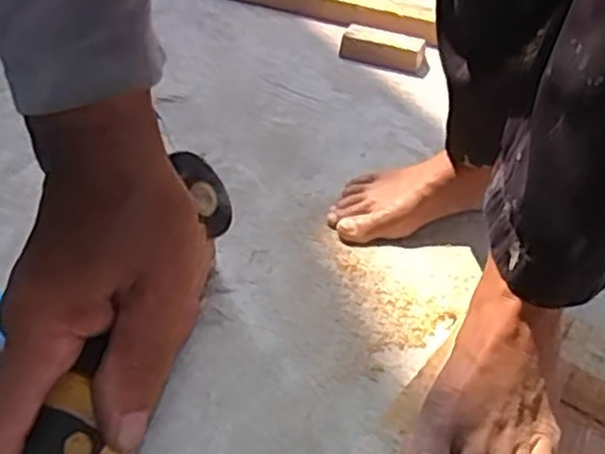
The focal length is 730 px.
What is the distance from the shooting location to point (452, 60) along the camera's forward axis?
0.65 meters

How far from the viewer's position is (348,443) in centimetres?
51.8

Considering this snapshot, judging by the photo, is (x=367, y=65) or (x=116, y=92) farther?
(x=367, y=65)

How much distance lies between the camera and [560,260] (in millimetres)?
444

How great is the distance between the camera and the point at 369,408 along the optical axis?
548mm

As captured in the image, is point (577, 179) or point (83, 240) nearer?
point (83, 240)

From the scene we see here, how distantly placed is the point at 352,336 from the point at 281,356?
0.210ft

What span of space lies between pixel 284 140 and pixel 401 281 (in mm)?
286

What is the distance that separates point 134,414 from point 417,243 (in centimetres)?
49.0

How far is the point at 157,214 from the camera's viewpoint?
0.895 feet

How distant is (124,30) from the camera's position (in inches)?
10.90

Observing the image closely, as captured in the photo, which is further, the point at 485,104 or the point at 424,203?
the point at 424,203

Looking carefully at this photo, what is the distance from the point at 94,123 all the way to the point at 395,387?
1.222 ft

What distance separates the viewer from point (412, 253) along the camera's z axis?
70.5 centimetres

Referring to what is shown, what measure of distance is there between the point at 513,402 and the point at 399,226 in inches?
10.91

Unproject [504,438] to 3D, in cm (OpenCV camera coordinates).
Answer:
(12.6, 13.2, 46.0)

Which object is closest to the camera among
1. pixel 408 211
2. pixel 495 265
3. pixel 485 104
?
pixel 495 265

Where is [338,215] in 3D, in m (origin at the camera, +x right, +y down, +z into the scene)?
(0.036, -0.011, 0.728)

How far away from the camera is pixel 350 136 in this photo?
89.6 centimetres

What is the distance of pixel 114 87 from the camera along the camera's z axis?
0.905 ft

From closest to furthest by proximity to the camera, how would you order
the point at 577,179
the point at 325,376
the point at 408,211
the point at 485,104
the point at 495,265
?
1. the point at 577,179
2. the point at 495,265
3. the point at 325,376
4. the point at 485,104
5. the point at 408,211

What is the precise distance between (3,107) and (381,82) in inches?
19.47

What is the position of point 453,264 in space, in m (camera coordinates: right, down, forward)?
(0.144, 0.036, 0.699)
